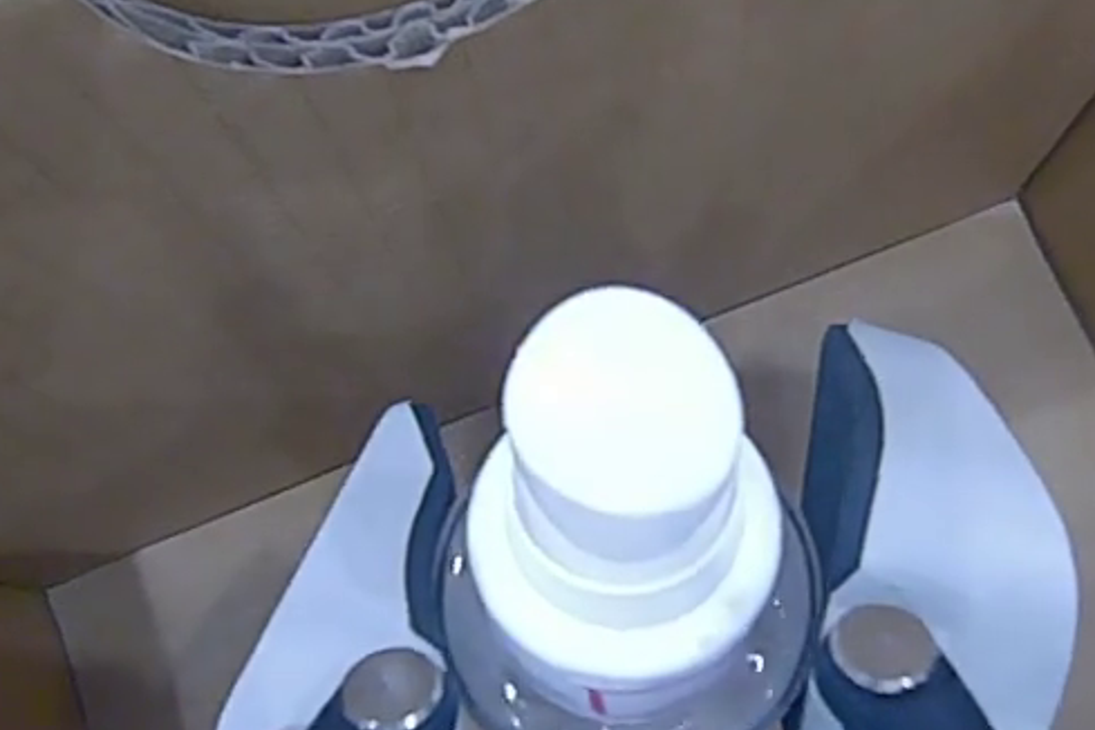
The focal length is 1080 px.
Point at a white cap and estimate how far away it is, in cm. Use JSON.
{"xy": [625, 511], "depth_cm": 7.7}
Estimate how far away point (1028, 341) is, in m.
0.228
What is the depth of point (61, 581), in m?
0.205
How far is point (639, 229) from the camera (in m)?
0.168
